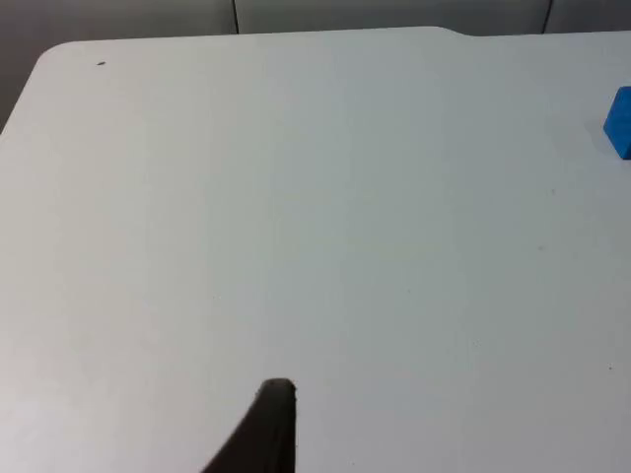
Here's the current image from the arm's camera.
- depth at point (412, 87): 26.5 inches.
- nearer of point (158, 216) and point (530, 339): Point (530, 339).
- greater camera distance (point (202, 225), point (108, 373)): Point (202, 225).
